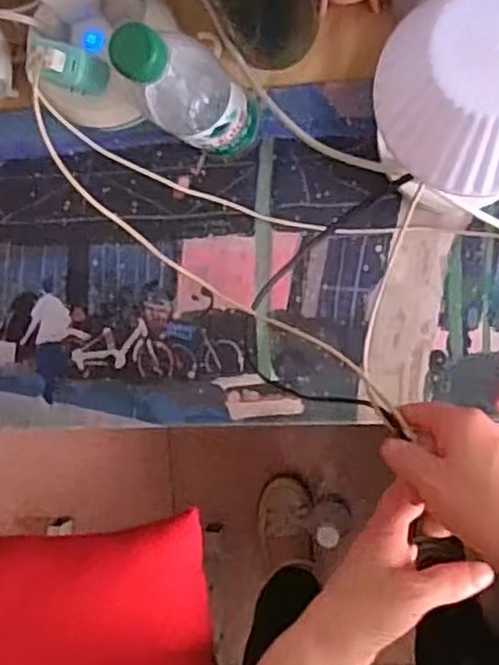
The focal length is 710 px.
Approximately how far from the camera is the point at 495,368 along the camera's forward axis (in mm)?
602

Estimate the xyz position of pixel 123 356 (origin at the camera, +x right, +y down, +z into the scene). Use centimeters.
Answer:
(-11.6, 2.2, 66.4)

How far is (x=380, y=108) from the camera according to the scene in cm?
46.7

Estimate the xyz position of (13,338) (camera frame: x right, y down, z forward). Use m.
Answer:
(-0.222, 0.005, 0.681)

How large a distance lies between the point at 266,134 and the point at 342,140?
0.066 meters

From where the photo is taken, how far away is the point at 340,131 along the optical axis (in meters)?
0.613

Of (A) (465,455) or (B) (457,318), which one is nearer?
(A) (465,455)

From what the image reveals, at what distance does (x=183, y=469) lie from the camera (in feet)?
4.233

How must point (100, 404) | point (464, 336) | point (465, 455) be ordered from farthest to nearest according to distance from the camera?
point (100, 404) → point (464, 336) → point (465, 455)

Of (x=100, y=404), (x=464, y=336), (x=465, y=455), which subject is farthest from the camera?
(x=100, y=404)

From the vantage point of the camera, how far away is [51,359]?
2.221 feet

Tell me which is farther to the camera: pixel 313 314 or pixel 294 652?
pixel 313 314

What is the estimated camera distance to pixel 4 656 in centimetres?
89.9

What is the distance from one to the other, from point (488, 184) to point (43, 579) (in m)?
0.708

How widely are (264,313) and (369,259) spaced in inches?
4.12

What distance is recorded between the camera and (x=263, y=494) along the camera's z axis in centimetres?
124.5

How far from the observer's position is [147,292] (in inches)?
25.83

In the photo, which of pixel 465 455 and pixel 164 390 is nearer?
pixel 465 455

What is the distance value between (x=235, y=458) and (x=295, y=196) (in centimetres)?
73.6

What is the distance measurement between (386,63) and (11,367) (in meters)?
0.441

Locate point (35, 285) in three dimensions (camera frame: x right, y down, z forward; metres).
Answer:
(-0.200, -0.044, 0.674)

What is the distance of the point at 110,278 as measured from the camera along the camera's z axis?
66.3 centimetres

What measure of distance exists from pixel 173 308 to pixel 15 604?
472 millimetres
